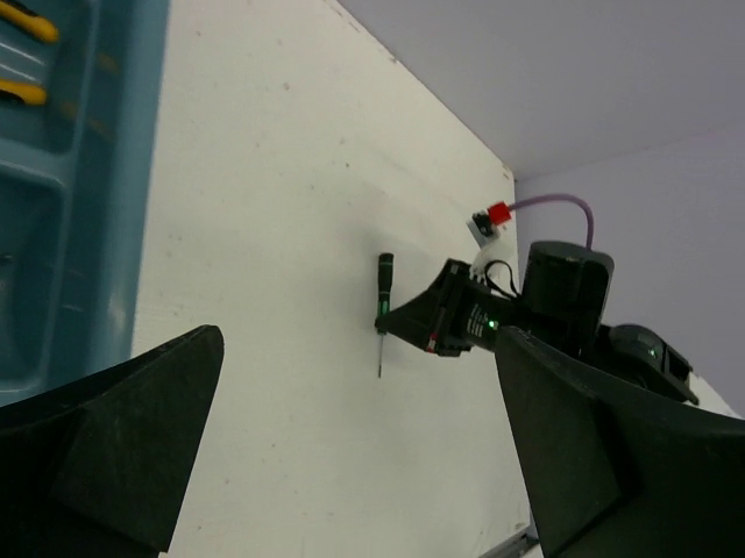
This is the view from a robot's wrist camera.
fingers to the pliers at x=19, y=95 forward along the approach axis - 6.4 inches
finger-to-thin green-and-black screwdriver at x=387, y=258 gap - 15.7 inches
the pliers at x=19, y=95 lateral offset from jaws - Left: 7.7 inches
